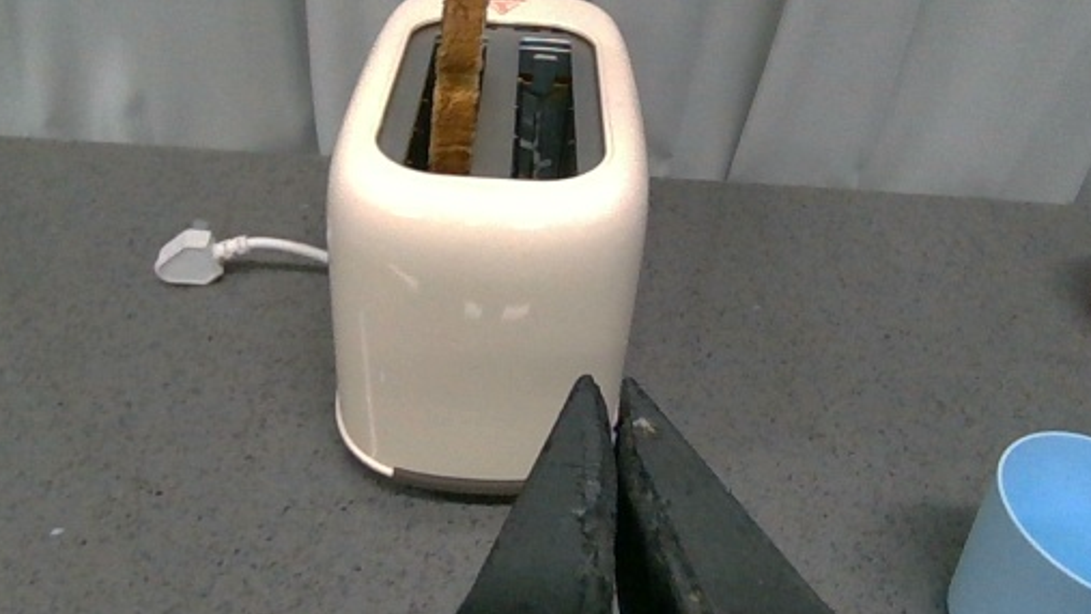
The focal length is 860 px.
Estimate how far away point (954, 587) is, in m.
0.357
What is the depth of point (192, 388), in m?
0.444
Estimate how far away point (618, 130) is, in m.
0.351
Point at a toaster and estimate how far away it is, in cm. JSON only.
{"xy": [480, 283], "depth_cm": 31.9}
